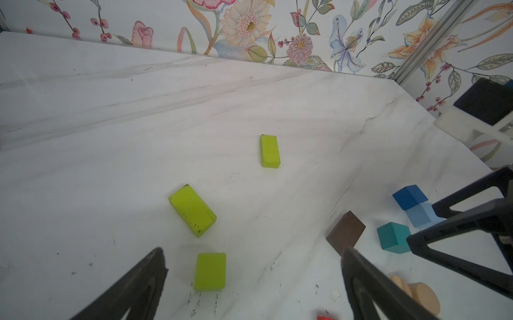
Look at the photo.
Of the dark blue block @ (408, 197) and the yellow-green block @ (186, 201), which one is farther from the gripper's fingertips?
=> dark blue block
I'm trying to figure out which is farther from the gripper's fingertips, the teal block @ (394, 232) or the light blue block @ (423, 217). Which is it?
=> light blue block
